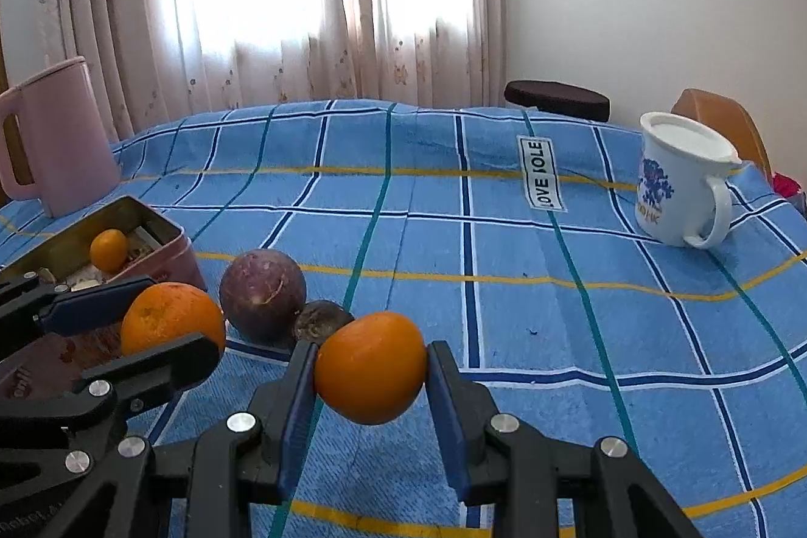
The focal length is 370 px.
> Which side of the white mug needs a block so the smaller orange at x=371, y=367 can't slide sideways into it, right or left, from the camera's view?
Left.
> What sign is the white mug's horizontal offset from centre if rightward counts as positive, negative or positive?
Positive.
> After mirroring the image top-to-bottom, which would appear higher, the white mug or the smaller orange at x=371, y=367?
The smaller orange.
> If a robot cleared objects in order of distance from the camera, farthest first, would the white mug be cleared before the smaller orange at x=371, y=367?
Yes.
